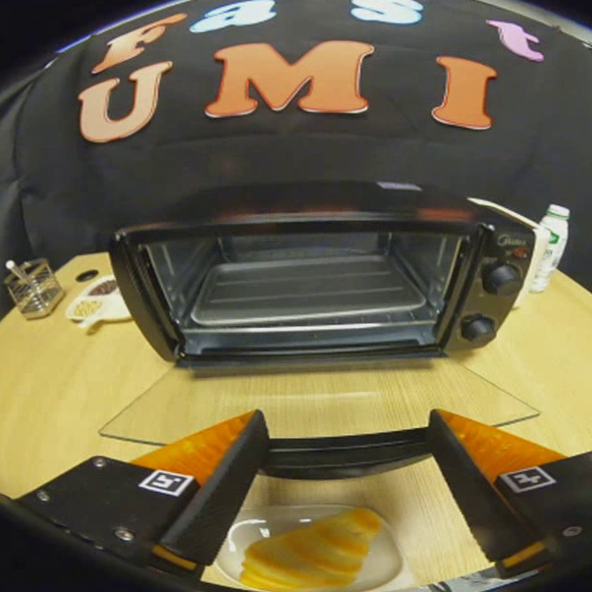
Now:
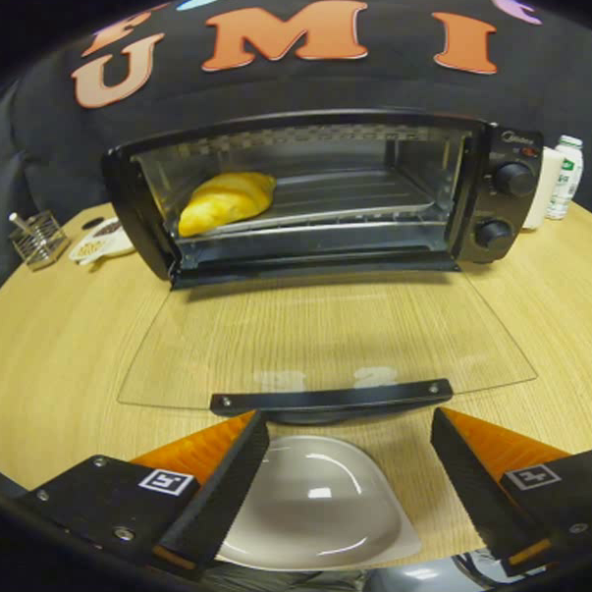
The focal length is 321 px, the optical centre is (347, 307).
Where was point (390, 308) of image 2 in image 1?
[380, 393]
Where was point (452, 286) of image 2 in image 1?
[437, 371]
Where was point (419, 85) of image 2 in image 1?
[414, 145]
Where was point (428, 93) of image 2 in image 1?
[422, 154]
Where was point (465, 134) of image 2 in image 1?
[462, 238]
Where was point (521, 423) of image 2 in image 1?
hidden
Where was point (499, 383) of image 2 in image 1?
hidden
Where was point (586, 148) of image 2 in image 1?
[572, 216]
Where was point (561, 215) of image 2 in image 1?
[543, 287]
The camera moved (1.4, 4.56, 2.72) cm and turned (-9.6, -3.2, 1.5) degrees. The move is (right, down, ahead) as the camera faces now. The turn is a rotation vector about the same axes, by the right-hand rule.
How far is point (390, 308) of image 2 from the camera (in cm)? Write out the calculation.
Match in image 1: (380, 393)
Lens distortion: too large to triangulate
Depth by eye ~ 30.7 cm
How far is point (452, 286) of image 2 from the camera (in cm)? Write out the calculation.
Match in image 1: (437, 371)
Lens distortion: too large to triangulate
Depth by eye ~ 33.1 cm
